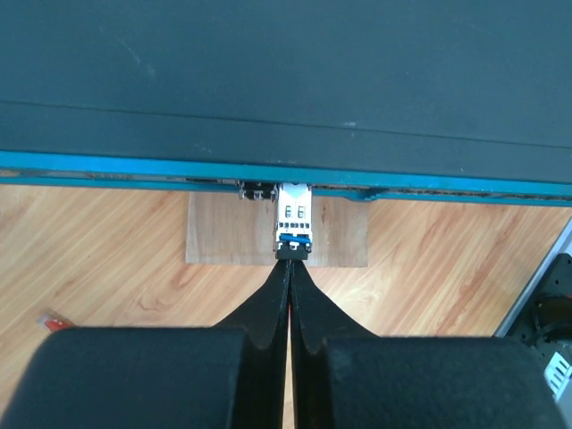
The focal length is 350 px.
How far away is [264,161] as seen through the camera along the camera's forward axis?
12.0 centimetres

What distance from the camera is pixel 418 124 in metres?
0.133

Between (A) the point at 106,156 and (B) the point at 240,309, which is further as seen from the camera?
(A) the point at 106,156

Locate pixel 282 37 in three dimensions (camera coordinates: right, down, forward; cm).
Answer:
(-0.3, -6.5, 12.5)

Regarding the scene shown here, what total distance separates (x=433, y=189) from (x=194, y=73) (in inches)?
3.88

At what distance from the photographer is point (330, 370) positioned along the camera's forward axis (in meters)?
0.036

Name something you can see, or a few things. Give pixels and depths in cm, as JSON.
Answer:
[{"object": "grey metal stub", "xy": [294, 214], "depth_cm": 13.3}]

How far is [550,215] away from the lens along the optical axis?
532 millimetres

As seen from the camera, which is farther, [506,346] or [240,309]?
[240,309]

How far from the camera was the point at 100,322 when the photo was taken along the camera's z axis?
1.231 feet

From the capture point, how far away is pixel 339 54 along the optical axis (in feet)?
0.424

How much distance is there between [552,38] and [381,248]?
331 millimetres

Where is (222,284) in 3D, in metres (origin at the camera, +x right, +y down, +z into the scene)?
(-0.081, 0.079, 0.410)

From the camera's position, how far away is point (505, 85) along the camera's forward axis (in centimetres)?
14.4

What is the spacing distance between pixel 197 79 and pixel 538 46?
14.5 cm

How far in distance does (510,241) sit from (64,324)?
0.585m

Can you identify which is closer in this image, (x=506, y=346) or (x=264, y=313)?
(x=506, y=346)

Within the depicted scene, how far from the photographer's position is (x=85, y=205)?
1.269 ft
